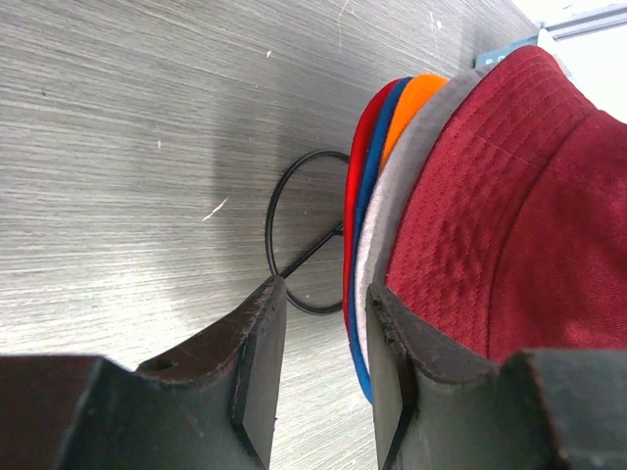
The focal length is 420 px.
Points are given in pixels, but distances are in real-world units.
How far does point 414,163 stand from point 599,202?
8.0 centimetres

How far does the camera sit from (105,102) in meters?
0.237

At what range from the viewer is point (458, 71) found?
1.676 ft

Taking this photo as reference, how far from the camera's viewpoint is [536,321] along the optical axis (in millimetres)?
177

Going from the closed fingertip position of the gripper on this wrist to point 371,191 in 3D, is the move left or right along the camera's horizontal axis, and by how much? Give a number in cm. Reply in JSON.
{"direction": "right", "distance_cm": 2.5}

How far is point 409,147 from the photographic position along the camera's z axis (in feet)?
0.670

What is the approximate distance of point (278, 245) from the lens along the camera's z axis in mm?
331

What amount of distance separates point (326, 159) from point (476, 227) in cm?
19.4

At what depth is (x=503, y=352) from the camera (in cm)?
19.0

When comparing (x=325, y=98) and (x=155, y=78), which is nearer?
(x=155, y=78)

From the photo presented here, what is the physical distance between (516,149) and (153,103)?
0.204m

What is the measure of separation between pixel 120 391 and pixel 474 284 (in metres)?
0.176

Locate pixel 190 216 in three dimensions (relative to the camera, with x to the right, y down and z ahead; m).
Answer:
(-0.079, -0.012, 0.277)

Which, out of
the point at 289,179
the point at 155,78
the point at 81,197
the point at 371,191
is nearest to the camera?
the point at 371,191

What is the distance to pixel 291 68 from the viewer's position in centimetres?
32.8

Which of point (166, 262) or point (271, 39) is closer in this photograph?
point (166, 262)

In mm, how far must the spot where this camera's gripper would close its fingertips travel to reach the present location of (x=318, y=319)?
223

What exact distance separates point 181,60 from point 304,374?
0.255 meters

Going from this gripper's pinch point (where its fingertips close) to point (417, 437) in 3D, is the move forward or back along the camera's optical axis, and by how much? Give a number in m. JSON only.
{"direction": "back", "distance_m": 0.093}

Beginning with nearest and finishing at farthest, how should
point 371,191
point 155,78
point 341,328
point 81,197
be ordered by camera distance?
point 371,191 → point 81,197 → point 155,78 → point 341,328

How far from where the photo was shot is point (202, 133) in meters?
0.279

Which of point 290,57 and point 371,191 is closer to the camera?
point 371,191

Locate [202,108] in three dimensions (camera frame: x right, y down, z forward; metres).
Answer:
(-0.072, -0.082, 0.278)

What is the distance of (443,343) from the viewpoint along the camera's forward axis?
3.40 inches

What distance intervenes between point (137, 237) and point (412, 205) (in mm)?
163

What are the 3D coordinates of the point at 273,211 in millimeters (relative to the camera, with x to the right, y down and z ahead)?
(-29, -17, 321)

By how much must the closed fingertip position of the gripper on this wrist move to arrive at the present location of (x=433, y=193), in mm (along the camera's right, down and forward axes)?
(52, -38, 44)
